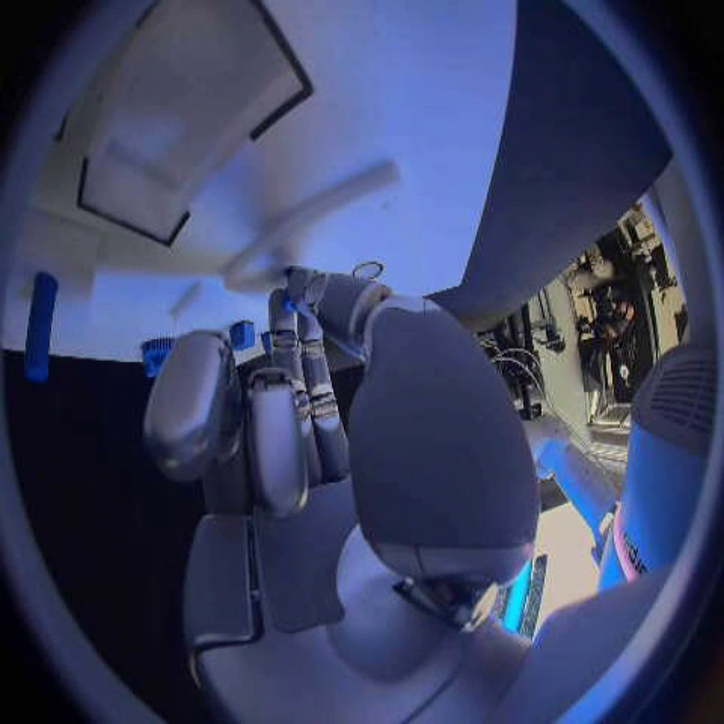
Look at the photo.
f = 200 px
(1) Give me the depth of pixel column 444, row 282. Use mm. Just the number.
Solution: 199
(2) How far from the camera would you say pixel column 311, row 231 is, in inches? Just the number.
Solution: 3.6
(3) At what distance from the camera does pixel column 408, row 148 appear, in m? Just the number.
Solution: 0.066
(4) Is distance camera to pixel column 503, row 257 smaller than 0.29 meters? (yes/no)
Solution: Yes
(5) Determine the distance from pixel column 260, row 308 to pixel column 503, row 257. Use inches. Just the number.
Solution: 9.0
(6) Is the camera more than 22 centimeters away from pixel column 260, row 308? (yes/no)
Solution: No
